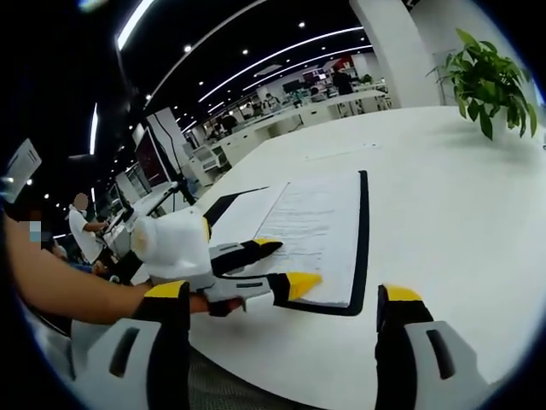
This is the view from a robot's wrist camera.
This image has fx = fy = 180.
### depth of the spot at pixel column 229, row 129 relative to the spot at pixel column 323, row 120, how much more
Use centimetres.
237cm.

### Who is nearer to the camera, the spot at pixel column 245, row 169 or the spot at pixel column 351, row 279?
The spot at pixel column 351, row 279.

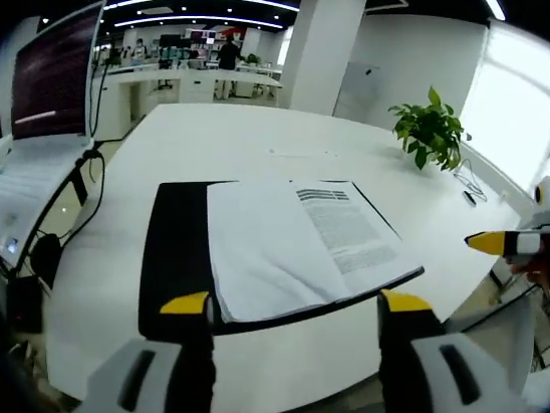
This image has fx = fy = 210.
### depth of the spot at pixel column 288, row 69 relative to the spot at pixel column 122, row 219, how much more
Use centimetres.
229cm.

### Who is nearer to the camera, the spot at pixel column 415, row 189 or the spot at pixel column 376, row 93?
The spot at pixel column 415, row 189.

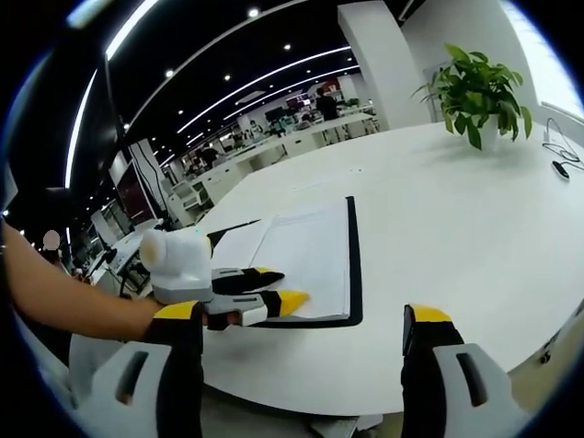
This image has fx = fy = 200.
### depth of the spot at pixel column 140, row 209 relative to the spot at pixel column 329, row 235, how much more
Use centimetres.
24cm.

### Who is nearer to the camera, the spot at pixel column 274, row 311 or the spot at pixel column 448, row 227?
The spot at pixel column 274, row 311.

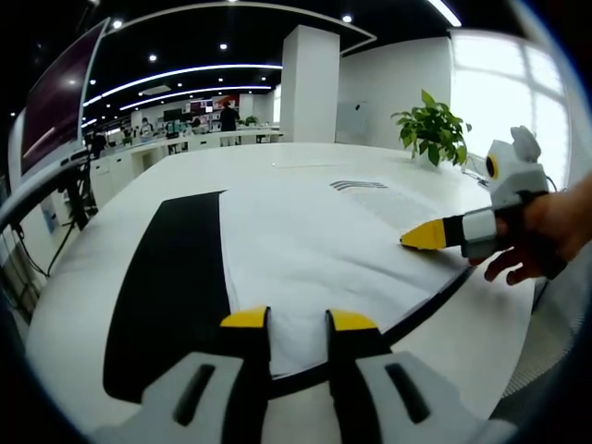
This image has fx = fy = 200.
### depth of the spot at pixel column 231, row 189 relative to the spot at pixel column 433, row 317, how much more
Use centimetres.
23cm.

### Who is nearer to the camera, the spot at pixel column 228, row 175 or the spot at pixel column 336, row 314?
The spot at pixel column 336, row 314.

